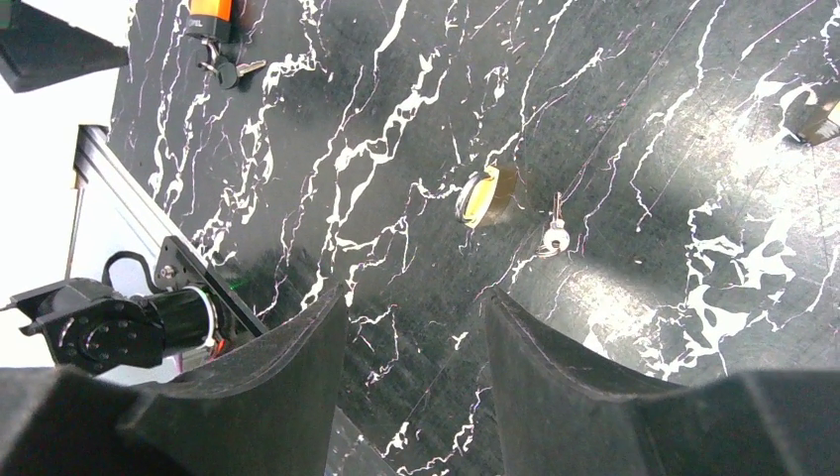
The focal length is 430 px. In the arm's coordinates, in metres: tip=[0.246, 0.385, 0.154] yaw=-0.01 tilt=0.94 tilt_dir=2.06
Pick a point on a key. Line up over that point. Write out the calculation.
Key: pixel (232, 71)
Where the gripper would land: (526, 254)
Offset right in the picture ≈ -0.261 m
Offset up in the picture ≈ 0.148 m
Picture right, in the arm's axes = (cos(yaw), sin(yaw)) = (cos(-0.01), sin(-0.01)) = (1.000, -0.010)
Picture up, in the arm's axes = (-sin(yaw), cos(yaw)) = (0.010, 1.000)
Move = offset right * picture right + offset up * picture up = -0.261 * (1.000, -0.010) + 0.148 * (0.010, 1.000) = (-0.260, 0.151) m
New position = tip + move = (0.246, 0.385) + (-0.260, 0.151) = (-0.014, 0.536) m
Length of the move = sqrt((-0.260)^2 + 0.151^2) = 0.301 m
Lined up before moving (within 0.02 m)? 0.301 >= 0.02, so no
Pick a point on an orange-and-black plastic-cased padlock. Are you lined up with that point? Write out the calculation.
Orange-and-black plastic-cased padlock: pixel (208, 24)
Where the gripper would land: (526, 254)
Offset right in the picture ≈ -0.271 m
Offset up in the picture ≈ 0.186 m
Picture right, in the arm's axes = (cos(yaw), sin(yaw)) = (cos(-0.01), sin(-0.01)) = (1.000, -0.010)
Picture up, in the arm's axes = (-sin(yaw), cos(yaw)) = (0.010, 1.000)
Move = offset right * picture right + offset up * picture up = -0.271 * (1.000, -0.010) + 0.186 * (0.010, 1.000) = (-0.269, 0.189) m
New position = tip + move = (0.246, 0.385) + (-0.269, 0.189) = (-0.023, 0.574) m
Length of the move = sqrt((-0.269)^2 + 0.189^2) = 0.329 m
Lined up (within 0.02 m)? 0.329 >= 0.02, so no
